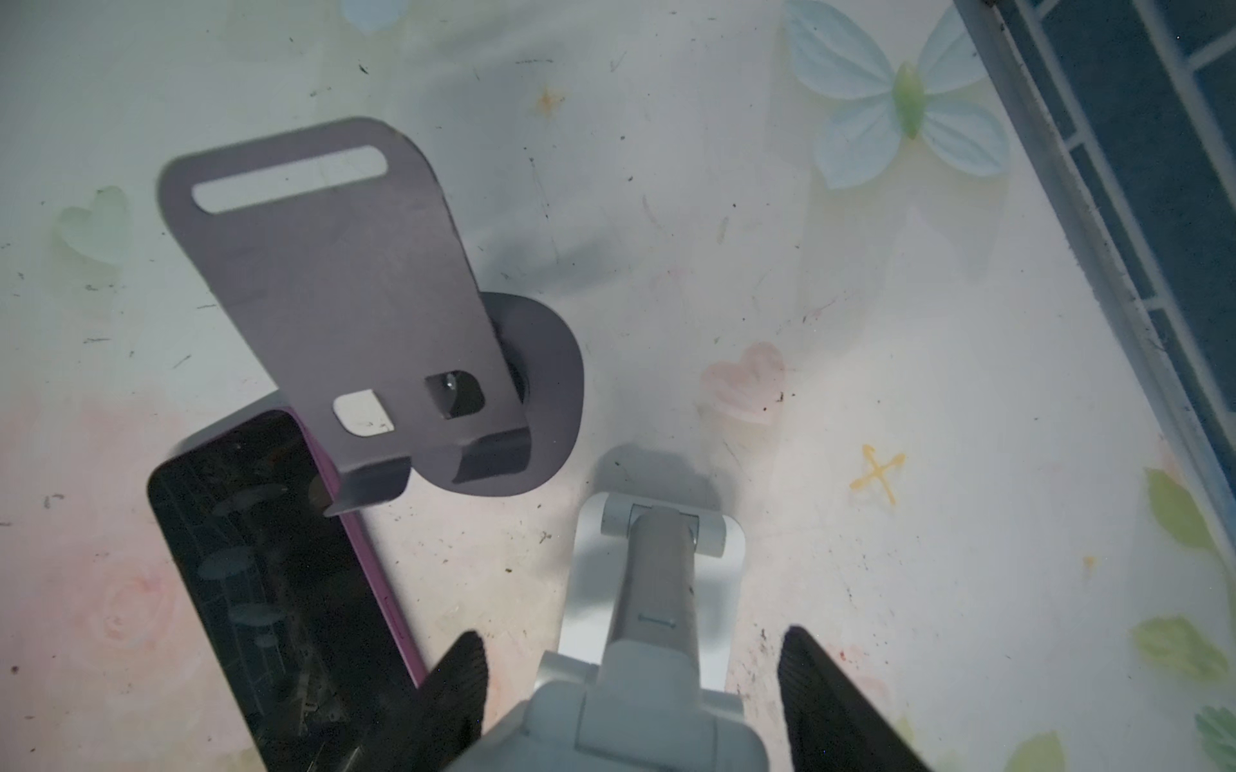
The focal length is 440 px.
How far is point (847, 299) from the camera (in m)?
0.19
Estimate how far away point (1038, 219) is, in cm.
19.1
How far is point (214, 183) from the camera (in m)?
0.09
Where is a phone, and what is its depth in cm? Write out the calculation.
Position in the image: (280, 569)
Edges: (205, 628), (375, 553)
Size in the image = √((375 − 205)² + (628 − 553)²) = 186 px
True size ≈ 7.5 cm
Depth = focal length × true size / size in the image = 440 × 7.5 / 186 = 17.7 cm
